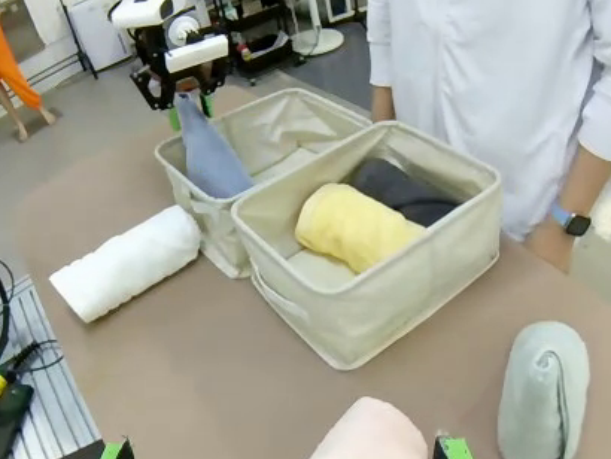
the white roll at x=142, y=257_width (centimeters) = 8.7
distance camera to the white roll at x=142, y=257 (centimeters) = 74.6
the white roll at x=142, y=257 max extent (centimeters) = 21.6
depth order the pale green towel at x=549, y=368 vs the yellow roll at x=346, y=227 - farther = yellow roll
